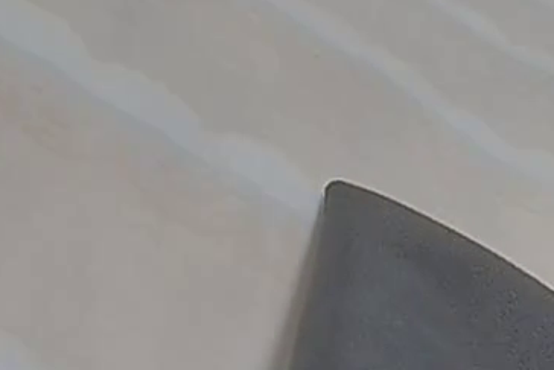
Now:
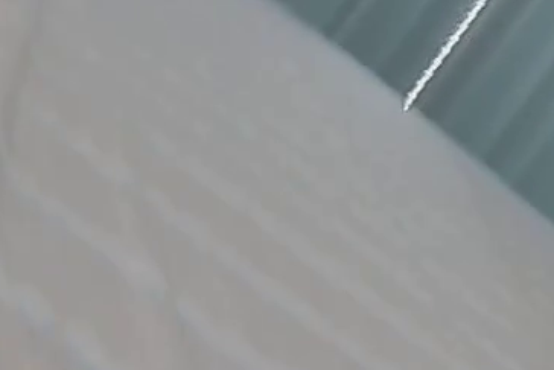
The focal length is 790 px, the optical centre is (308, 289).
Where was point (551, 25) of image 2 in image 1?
out of view
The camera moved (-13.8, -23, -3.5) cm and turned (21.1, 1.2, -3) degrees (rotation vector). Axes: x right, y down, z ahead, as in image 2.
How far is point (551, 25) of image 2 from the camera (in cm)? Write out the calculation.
In image 1: out of view, so can't triangulate
Depth ≈ 148.7 cm
